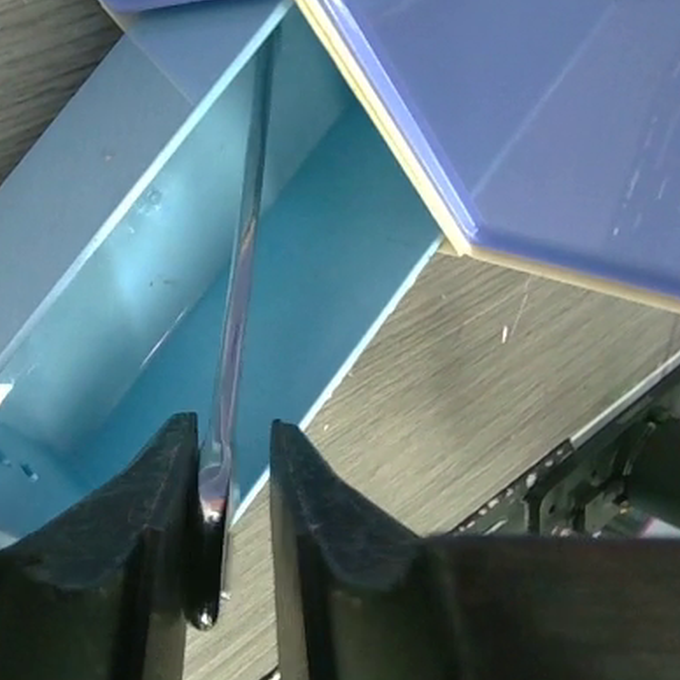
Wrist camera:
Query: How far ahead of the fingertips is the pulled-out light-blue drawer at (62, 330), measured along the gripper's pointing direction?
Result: 5.1 cm
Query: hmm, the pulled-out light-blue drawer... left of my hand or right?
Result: Left
